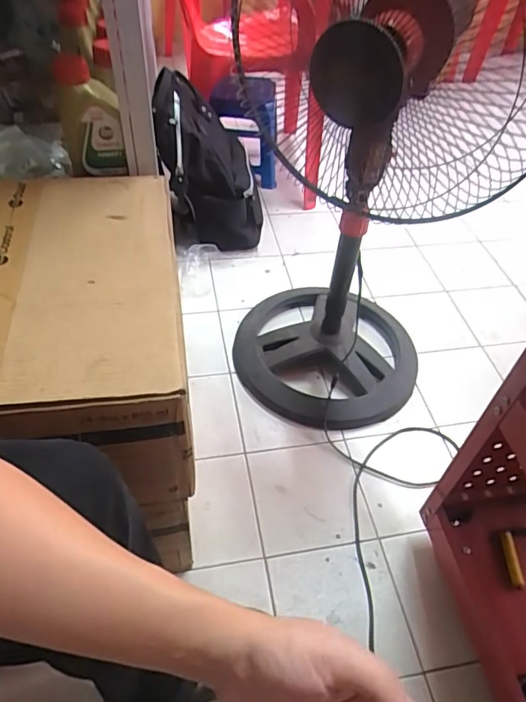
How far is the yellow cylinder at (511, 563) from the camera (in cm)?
77.4
